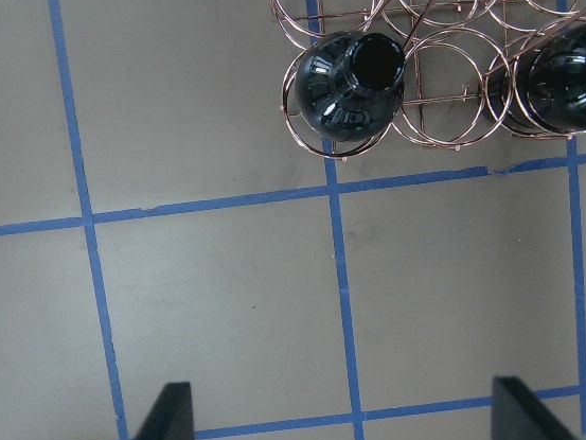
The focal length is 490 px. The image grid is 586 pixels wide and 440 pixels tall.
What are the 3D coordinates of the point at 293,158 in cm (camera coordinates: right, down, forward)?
(0.0, -6.0, 47.4)

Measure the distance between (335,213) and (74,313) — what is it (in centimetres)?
28.1

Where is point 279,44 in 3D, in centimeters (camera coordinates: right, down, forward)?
(-1.3, -16.6, 45.9)

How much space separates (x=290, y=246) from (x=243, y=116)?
0.444ft

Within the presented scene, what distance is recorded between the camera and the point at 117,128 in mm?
474

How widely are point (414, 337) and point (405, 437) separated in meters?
0.108

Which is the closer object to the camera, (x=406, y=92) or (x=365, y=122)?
(x=365, y=122)

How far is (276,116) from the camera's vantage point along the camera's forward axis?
0.469 m

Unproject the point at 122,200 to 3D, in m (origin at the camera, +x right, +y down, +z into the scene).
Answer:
(-0.167, -0.019, 0.484)

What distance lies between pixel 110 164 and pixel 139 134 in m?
0.041

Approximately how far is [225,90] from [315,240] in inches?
6.64

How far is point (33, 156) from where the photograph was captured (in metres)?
0.480

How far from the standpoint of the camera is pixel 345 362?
50.3cm

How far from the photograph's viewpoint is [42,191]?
0.485 meters

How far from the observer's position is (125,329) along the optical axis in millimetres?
504

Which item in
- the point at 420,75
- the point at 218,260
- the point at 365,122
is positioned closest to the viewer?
the point at 365,122

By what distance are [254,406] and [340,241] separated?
0.194 meters

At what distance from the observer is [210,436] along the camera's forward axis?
20.42 inches

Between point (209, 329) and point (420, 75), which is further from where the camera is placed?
point (209, 329)

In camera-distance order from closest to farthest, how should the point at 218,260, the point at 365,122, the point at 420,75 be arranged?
1. the point at 365,122
2. the point at 420,75
3. the point at 218,260

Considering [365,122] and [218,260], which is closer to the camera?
[365,122]

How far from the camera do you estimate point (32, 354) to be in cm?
51.0

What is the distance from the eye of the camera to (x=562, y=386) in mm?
502
